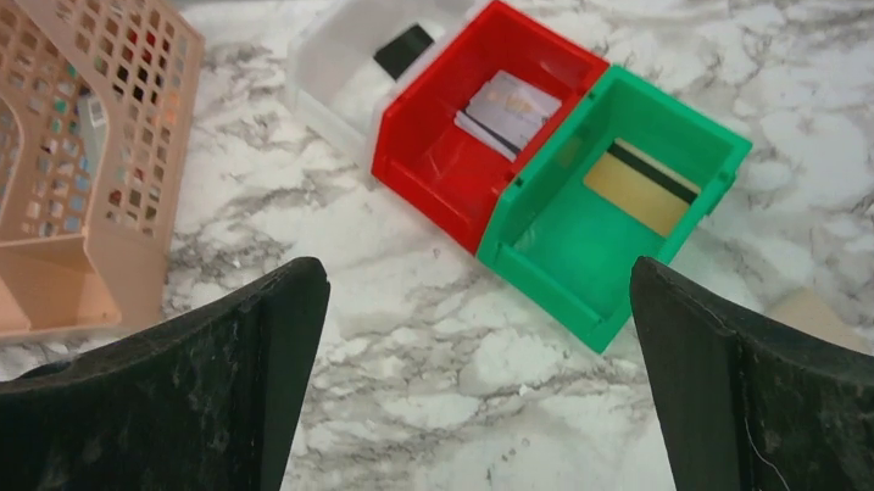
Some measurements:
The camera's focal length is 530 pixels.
How far am I from the black card @ [402, 49], measured at the fingertips? [centimeters]

43.2 centimetres

Are my finger tips less than 70 centimetres off from the white bin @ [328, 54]?

Yes

How far past the fingertips, in the pointing direction, is the silver-grey card @ [506, 111]? [centimeters]

29.8 centimetres

Is the silver-grey card @ [506, 111] on the gripper's right or left side?

Right

